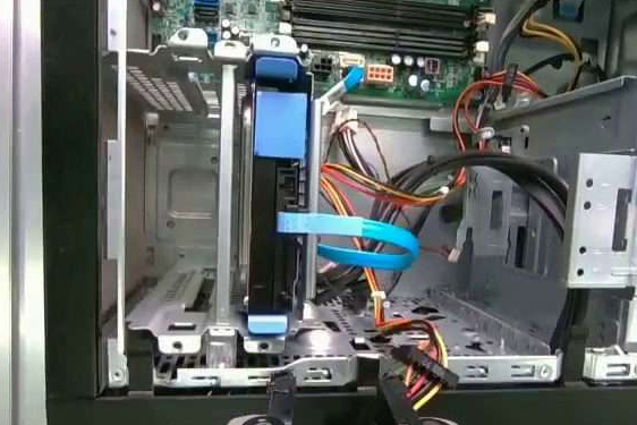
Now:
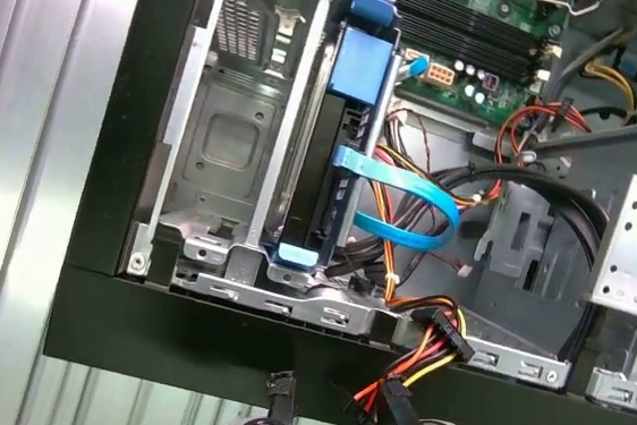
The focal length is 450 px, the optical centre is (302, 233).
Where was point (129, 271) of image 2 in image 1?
[111, 385]
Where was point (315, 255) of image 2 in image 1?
[285, 319]
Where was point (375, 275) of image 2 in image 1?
[362, 293]
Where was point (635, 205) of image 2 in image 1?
[589, 183]
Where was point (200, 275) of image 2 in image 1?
[179, 371]
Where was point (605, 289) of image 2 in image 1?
[580, 272]
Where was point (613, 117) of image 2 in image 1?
[566, 64]
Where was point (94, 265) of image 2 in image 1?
[76, 391]
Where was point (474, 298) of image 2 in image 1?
[469, 279]
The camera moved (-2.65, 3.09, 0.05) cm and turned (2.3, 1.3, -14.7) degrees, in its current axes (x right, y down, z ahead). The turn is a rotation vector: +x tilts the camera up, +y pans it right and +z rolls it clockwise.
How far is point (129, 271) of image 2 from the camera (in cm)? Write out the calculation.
Match in image 1: (111, 385)
Lens distortion: small
Corrected for the turn = (111, 385) rotated by (-2.3, -1.3, 14.7) degrees = (61, 351)
Shift in y = 351 - 271 = 80 px
Pixels from centre = 351 - 233 = 118 px
Depth = (focal length * move down - pixels from centre * move ahead) / shift = (450 * 3.09 - 118 * 0.05) / 80 = (1390.5 - 5.9) / 80 = 1384.6 / 80 = 17.3 cm
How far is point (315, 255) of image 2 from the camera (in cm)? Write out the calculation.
Match in image 1: (285, 319)
Lens distortion: small
Corrected for the turn = (285, 319) rotated by (-2.3, -1.3, 14.7) degrees = (251, 329)
Shift in y = 329 - 255 = 74 px
Pixels from centre = 329 - 233 = 96 px
Depth = (focal length * move down - pixels from centre * move ahead) / shift = (450 * 3.09 - 96 * 0.05) / 74 = (1390.5 - 4.8) / 74 = 1385.7 / 74 = 18.7 cm
